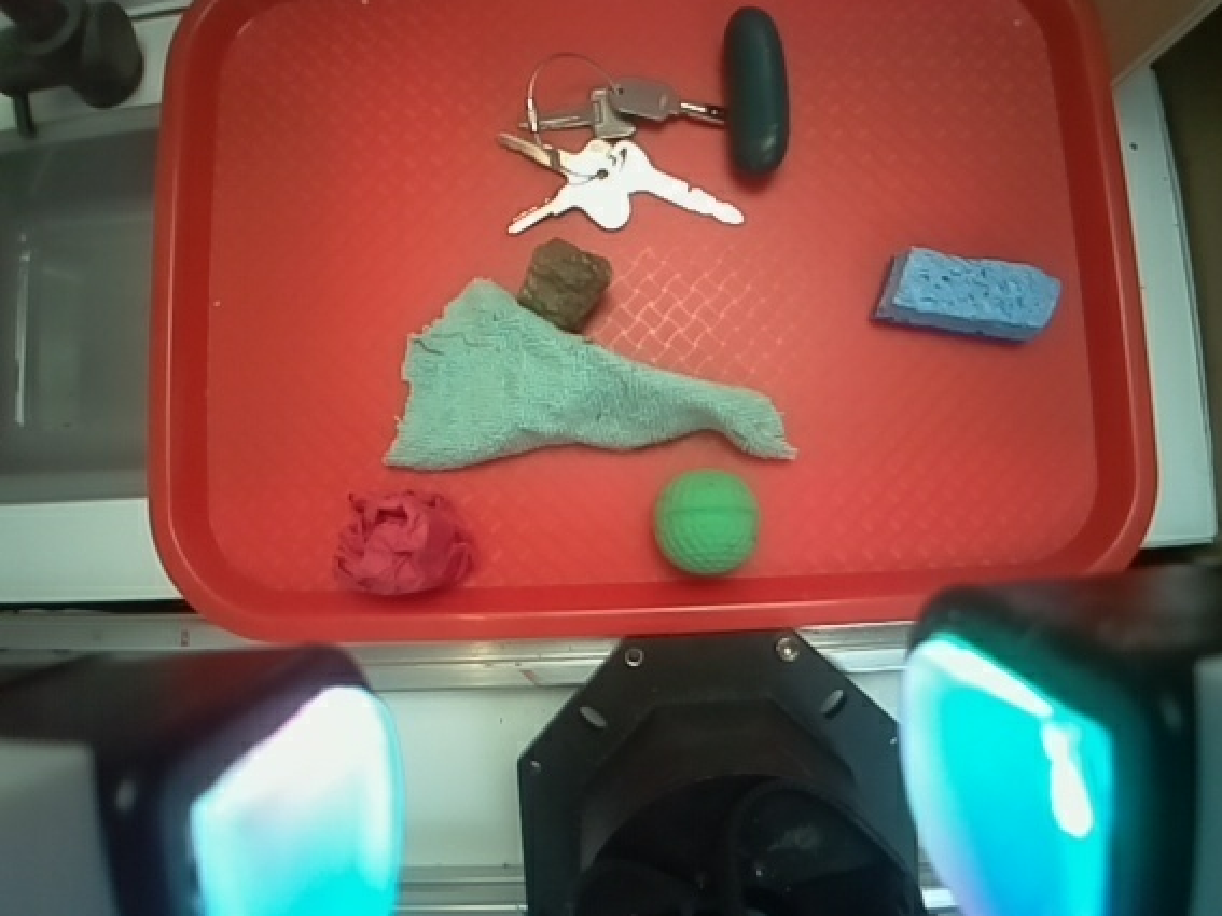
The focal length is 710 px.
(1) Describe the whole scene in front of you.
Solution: I'm looking down at a red tray with a bunch of keys on a ring, a dark green rounded object, a blue sponge, a brown lump, a pale green cloth, a green ball and a crumpled reddish-pink wad. The tray sits on a light-coloured surface with metal rails, and a black mount is below it. Two blurry, glossy gripper fingers show at the bottom corners.
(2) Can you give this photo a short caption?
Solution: A red tray holds keys, a cloth, a ball and a few other small items.
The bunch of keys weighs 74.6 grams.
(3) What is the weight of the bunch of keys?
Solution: 74.6 grams
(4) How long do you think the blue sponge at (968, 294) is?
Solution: approximately 8.0 cm
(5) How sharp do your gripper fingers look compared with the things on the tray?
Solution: Blurrier than the things on the tray
